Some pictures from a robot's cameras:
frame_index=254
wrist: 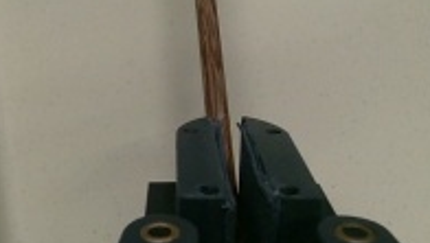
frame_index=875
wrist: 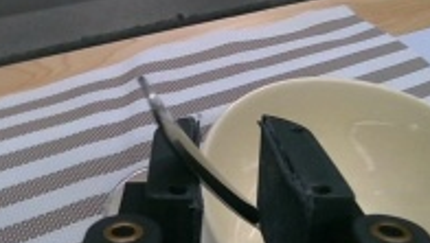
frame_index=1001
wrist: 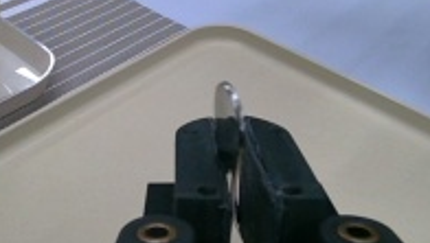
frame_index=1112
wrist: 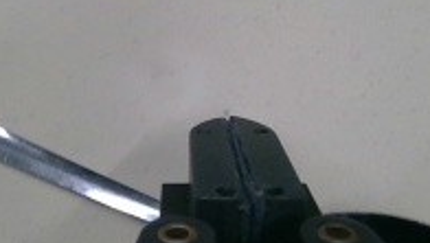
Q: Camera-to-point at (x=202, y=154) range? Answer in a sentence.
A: It's roughly 9.1 cm from the lens.
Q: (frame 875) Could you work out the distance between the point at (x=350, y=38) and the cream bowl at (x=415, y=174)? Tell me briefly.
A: Straight line: 17.9 cm.
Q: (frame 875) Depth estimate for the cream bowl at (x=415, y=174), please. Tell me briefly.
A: Somewhere near 21.2 cm.
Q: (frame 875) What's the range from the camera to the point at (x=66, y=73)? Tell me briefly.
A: Depth: 31.8 cm.
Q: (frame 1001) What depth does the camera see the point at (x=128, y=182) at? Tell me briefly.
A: Around 25.3 cm.
